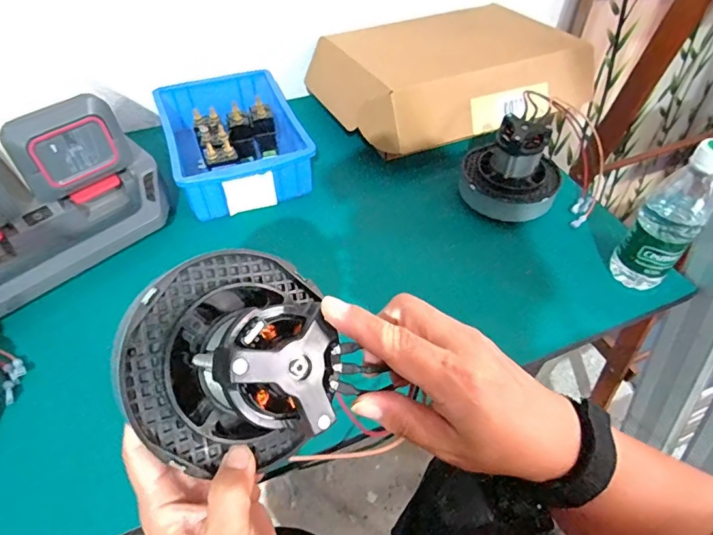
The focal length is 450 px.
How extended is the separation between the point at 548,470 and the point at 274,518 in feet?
3.240

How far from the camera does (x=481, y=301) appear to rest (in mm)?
526

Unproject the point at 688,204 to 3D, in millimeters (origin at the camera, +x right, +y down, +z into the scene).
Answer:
(352, -67, 475)

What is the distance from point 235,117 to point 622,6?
0.883 metres

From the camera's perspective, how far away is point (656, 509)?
26.0 centimetres

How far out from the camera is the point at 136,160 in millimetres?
564

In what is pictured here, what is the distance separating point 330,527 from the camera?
1035 mm

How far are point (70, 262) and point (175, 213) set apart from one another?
0.142m

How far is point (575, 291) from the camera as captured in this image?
538 millimetres

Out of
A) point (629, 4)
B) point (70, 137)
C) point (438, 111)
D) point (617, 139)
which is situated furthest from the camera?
point (617, 139)

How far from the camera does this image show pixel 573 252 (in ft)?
1.870

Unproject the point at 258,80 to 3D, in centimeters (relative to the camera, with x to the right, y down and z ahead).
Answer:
(-15.1, -29.0, 71.5)

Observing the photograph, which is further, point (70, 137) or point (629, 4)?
point (629, 4)

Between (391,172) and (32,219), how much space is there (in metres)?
0.447

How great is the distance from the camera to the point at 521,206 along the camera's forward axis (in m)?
0.570

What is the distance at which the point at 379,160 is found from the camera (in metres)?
0.684

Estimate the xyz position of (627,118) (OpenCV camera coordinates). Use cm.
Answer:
(74.0, -40.5, 123.0)

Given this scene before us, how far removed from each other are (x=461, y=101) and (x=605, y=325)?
36.5 cm

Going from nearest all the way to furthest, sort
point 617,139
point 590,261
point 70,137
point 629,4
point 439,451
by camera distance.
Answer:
point 439,451 < point 70,137 < point 590,261 < point 629,4 < point 617,139

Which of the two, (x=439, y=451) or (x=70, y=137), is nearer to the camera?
(x=439, y=451)

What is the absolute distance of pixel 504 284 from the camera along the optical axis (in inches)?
21.00

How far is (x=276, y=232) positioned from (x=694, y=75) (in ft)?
4.274

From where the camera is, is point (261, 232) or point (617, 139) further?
point (617, 139)
